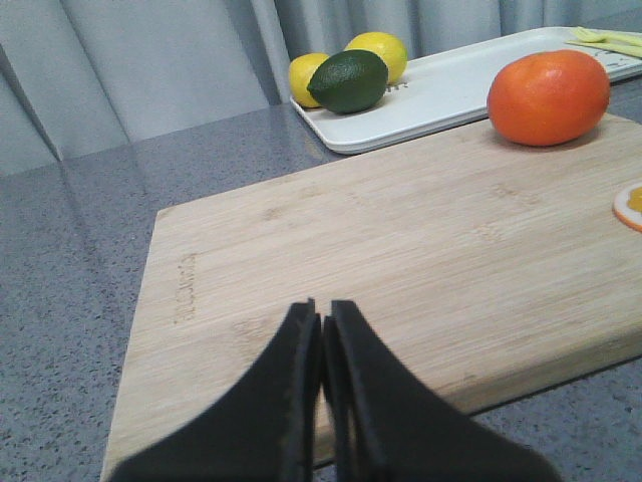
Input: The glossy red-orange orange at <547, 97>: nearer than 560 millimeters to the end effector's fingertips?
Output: yes
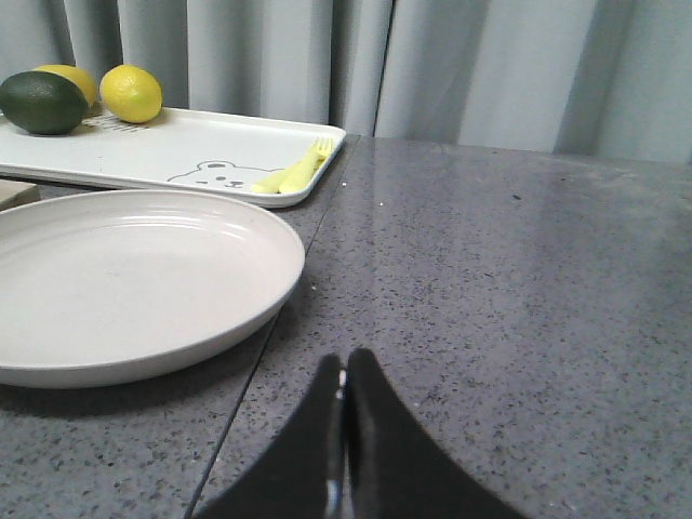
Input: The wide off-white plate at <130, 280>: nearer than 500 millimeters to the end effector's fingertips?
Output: yes
